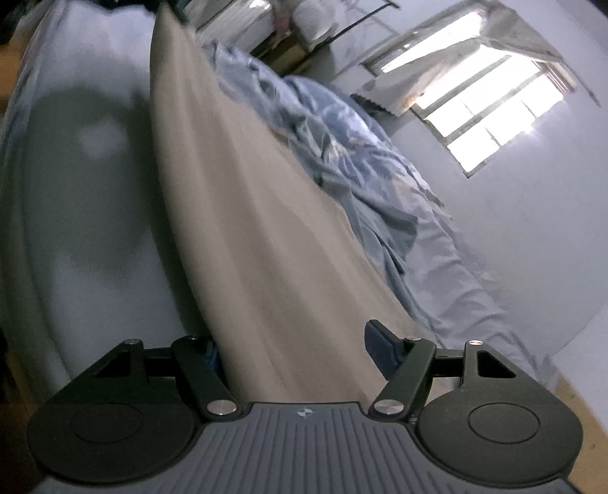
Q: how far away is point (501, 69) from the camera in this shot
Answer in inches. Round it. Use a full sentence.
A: From the viewpoint of this photo, point (501, 69) is 45 in away.
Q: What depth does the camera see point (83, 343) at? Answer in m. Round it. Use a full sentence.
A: Relative to the camera, point (83, 343) sits at a depth of 0.08 m.
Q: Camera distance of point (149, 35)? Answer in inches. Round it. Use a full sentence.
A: Point (149, 35) lies at roughly 12 in from the camera.
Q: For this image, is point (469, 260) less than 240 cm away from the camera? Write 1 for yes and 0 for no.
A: 1
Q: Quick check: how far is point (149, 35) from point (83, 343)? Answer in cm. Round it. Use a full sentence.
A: Measured in 3D, the distance from point (149, 35) to point (83, 343) is 50 cm.
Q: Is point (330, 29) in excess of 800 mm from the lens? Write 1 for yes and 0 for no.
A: 1
